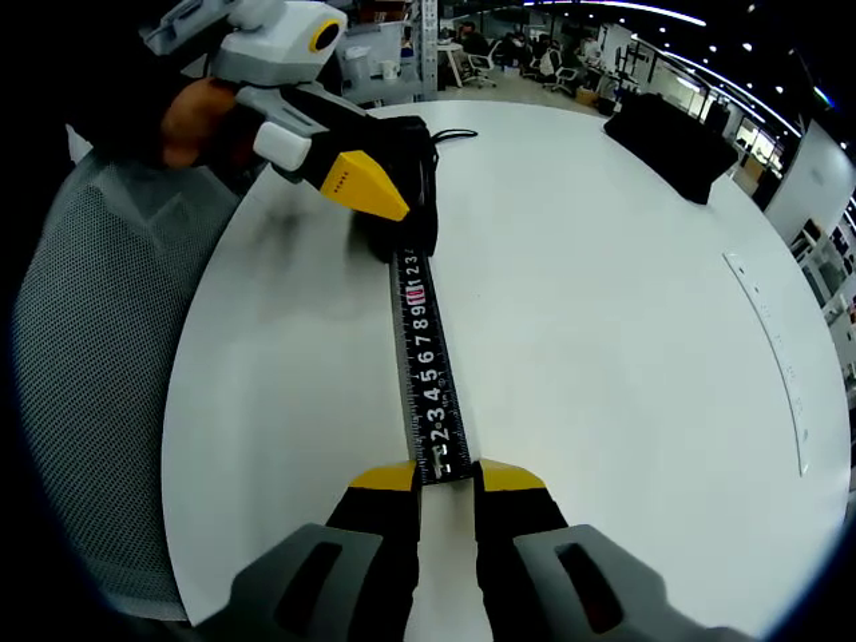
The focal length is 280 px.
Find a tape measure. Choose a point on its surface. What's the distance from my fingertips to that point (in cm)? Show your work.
Where the fingertips would meet: pixel (447, 458), depth ≈ 12.5 cm
Tape measure: pixel (430, 395), depth ≈ 12.9 cm
Ahead = object depth − fingertip depth = 12.9 − 12.5 = 0.4 cm
Right of the fingertips ≈ -0.8 cm
Down from the fingertips ≈ -3.1 cm
Straight-line distance = √(ahead² + right² + down²) = √(0.4² + (-0.8)² + (-3.1)²) = 3.2 cm
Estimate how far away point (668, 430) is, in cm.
12.4
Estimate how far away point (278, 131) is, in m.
0.110
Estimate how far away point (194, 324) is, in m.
0.173
